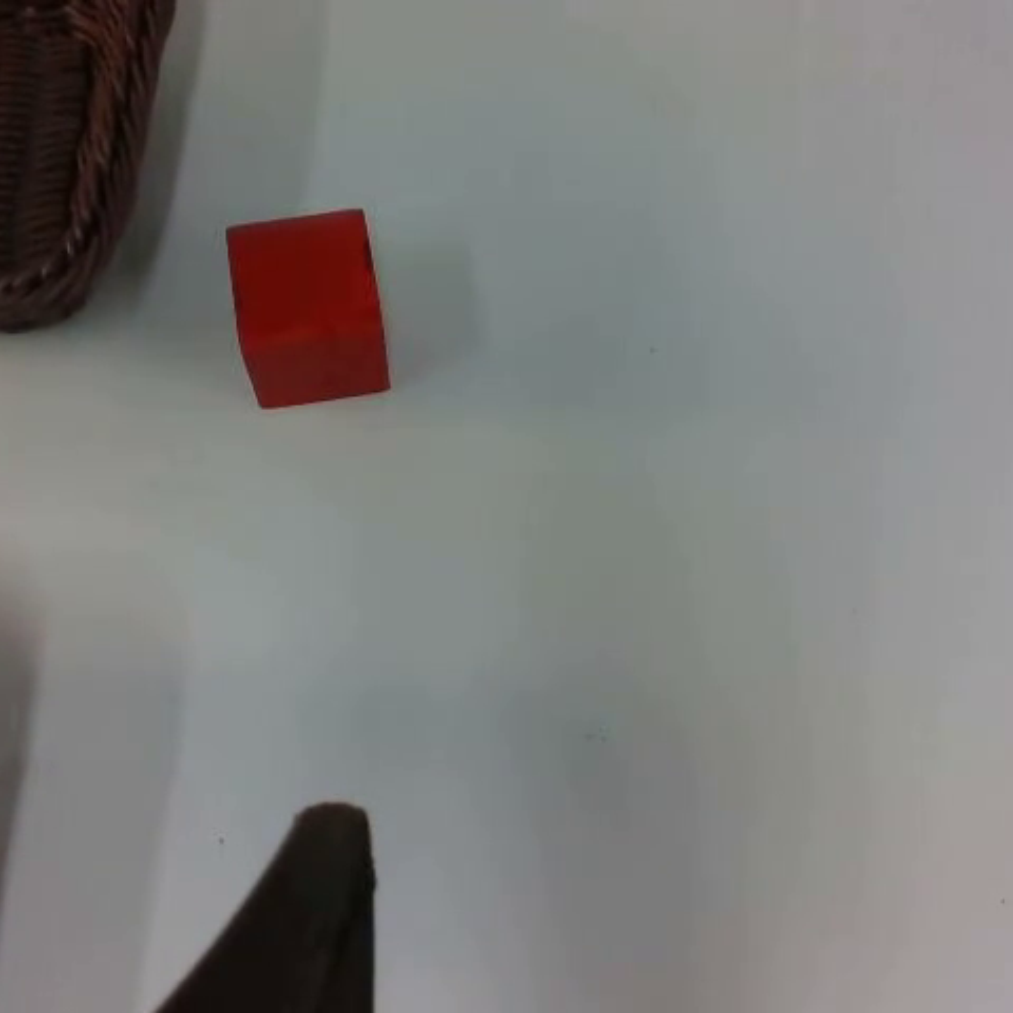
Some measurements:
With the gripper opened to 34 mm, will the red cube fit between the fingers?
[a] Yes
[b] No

b

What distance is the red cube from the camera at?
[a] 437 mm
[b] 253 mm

a

